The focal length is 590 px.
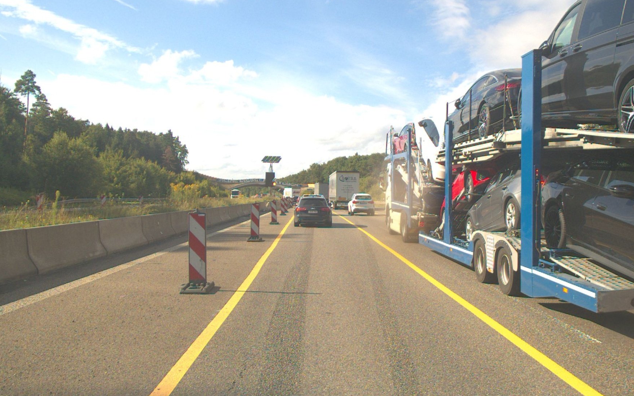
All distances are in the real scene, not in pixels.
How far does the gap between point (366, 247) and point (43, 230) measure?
901 cm

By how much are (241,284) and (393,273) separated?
328cm

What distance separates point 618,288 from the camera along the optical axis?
635cm

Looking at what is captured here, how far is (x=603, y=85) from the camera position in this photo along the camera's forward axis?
764cm

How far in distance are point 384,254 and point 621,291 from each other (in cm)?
956

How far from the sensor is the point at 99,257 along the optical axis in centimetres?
1392

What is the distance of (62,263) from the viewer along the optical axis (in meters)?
11.9

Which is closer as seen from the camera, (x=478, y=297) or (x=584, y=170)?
(x=584, y=170)

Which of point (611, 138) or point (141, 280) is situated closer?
point (611, 138)

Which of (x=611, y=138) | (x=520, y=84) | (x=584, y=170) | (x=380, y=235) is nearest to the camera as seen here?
(x=611, y=138)

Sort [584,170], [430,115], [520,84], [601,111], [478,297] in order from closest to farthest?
[601,111] → [584,170] → [478,297] → [520,84] → [430,115]

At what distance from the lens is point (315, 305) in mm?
8268

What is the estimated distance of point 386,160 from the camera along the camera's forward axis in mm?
23664

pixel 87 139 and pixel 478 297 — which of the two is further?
pixel 87 139

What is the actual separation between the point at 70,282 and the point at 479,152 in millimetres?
7759

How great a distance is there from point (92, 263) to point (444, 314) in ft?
27.7

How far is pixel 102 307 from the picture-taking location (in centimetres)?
800

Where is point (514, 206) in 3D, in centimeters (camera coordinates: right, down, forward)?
(342, 14, 1003)

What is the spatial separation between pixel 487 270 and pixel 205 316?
5.41 m

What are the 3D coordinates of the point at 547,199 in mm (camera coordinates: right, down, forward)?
(3079, 13, 7723)

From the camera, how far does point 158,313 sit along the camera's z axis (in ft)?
24.4

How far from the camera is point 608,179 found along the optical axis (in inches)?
279

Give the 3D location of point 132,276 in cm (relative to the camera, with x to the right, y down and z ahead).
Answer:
(-339, 137, 1086)
